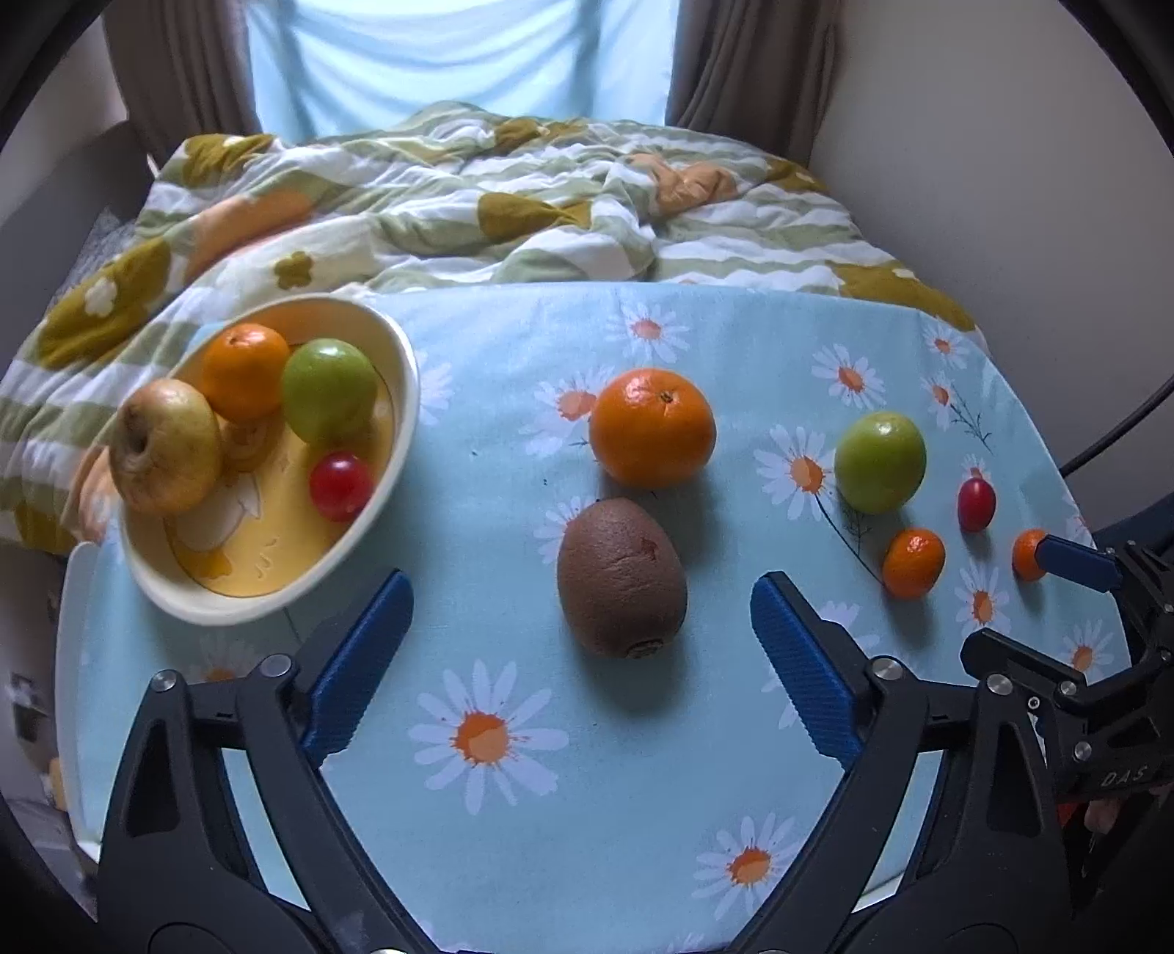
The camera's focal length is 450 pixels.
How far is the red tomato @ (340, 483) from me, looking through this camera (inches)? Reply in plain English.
The camera sees the red tomato @ (340, 483) at a depth of 6.8 inches.

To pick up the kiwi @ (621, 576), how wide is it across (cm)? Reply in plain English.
A gripper closing on the kiwi @ (621, 576) needs an opening of about 4.9 centimetres.

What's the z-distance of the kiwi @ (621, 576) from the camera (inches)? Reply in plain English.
From the viewpoint of this photo, the kiwi @ (621, 576) is 6.2 inches away.

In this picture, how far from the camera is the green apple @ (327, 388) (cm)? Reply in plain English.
In camera coordinates, the green apple @ (327, 388) has a depth of 17.9 centimetres.

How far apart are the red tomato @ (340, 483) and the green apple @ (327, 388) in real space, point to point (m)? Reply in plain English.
Taking depth into account, the red tomato @ (340, 483) and the green apple @ (327, 388) are 0.044 metres apart.

